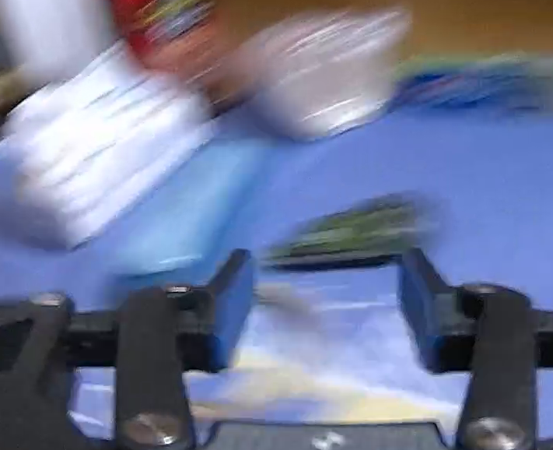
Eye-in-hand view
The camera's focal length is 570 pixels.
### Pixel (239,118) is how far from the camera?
Pixel (239,118) sits 55.5 centimeters from the camera.

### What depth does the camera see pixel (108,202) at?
Measured from the camera, pixel (108,202) is 43.2 centimeters away.

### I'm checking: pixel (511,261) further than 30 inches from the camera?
No

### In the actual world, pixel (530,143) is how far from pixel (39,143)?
The segment joining pixel (530,143) and pixel (39,143) has a length of 36.0 centimeters.

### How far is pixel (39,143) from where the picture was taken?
In camera coordinates, pixel (39,143) has a depth of 41.1 centimeters.

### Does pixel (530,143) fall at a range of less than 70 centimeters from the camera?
Yes

